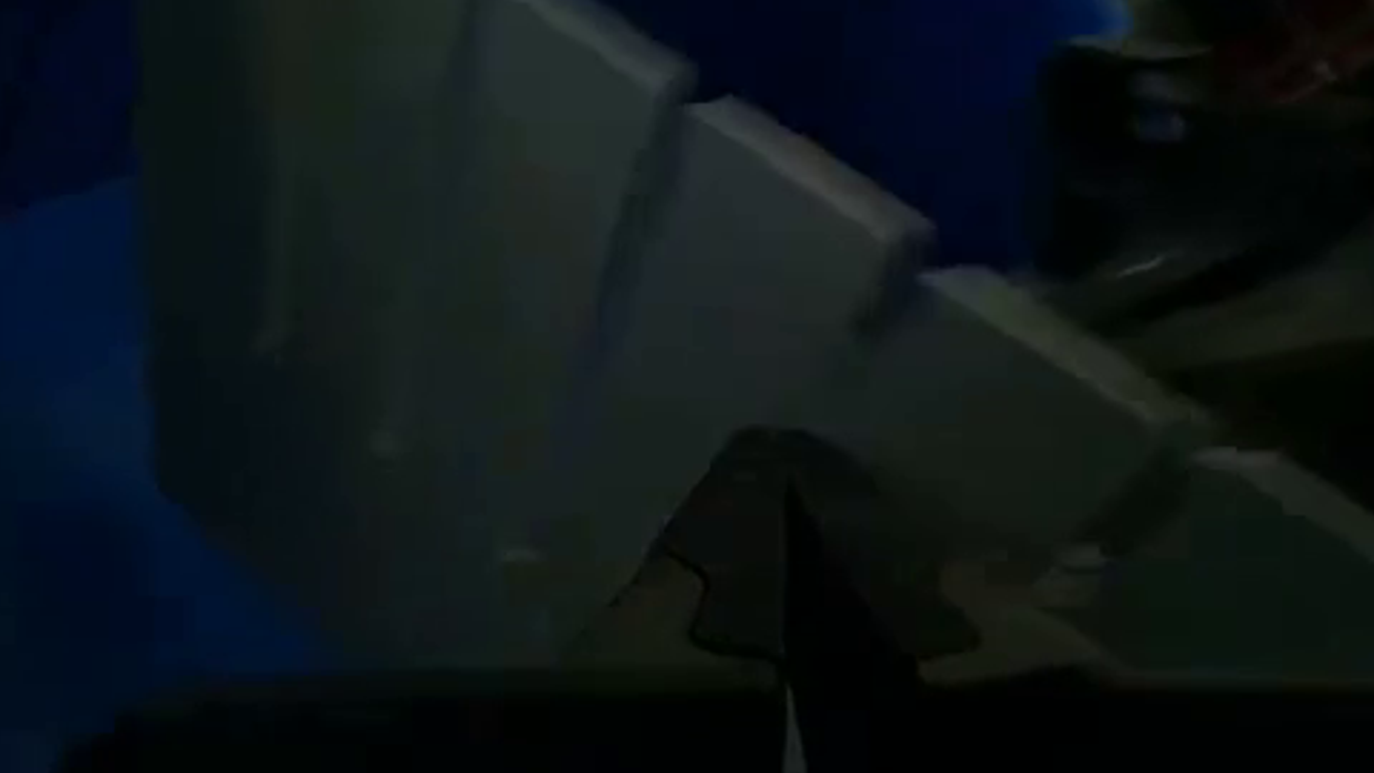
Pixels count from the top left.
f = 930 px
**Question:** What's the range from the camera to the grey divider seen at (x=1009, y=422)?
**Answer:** 105mm

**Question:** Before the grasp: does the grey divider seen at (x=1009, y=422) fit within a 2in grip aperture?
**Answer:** Yes

